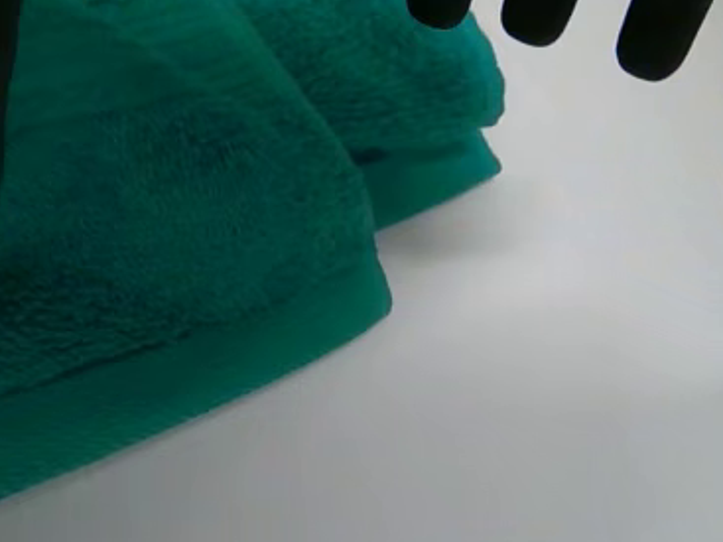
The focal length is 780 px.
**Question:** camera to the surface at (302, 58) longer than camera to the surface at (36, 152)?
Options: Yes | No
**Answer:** Yes

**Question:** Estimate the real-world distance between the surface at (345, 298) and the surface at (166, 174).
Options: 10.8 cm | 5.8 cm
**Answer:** 5.8 cm

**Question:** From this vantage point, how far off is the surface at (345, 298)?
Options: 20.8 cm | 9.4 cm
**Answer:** 20.8 cm

